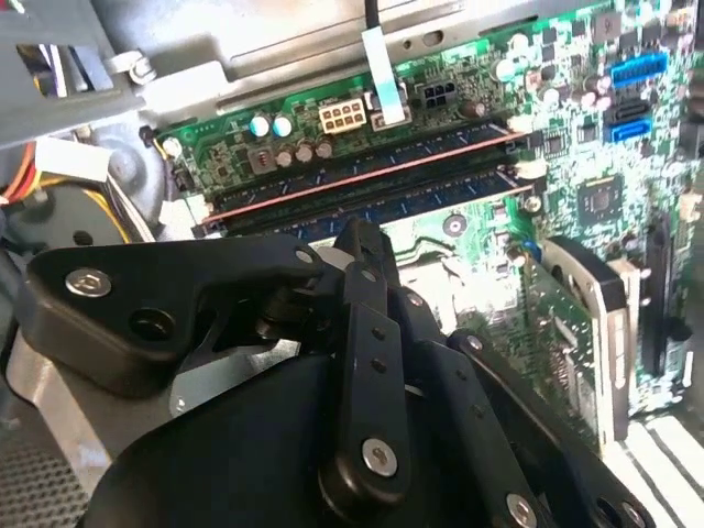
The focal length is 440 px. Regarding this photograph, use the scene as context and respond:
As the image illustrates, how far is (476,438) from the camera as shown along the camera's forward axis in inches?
2.94

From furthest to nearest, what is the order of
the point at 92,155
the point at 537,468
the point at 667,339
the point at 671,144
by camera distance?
the point at 667,339 > the point at 671,144 > the point at 92,155 > the point at 537,468

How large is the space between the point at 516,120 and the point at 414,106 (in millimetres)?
43

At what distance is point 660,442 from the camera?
10.42 inches

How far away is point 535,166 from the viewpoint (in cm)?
18.7

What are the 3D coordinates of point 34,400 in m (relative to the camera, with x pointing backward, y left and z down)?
(-0.068, 0.050, 0.022)

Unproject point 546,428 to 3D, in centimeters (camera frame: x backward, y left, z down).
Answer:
(-9.2, -4.2, 3.5)

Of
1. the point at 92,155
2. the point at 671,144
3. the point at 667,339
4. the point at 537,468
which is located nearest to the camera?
the point at 537,468

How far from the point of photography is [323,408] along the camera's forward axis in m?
0.075

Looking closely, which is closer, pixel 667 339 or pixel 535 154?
pixel 535 154

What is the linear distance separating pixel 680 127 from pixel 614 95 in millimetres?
38

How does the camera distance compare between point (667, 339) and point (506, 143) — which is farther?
point (667, 339)

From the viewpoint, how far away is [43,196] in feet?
0.719

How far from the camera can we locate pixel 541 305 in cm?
21.3

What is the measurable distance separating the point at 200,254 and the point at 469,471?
64mm

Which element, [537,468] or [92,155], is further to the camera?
[92,155]

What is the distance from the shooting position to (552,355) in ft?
0.709

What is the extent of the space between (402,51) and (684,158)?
0.470ft

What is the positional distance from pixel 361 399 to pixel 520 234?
177 millimetres

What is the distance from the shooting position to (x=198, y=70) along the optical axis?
0.190m

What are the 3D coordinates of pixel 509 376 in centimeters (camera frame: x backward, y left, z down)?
(-10.6, -3.9, 2.8)

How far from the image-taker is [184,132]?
0.196 meters

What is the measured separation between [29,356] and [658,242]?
0.253m
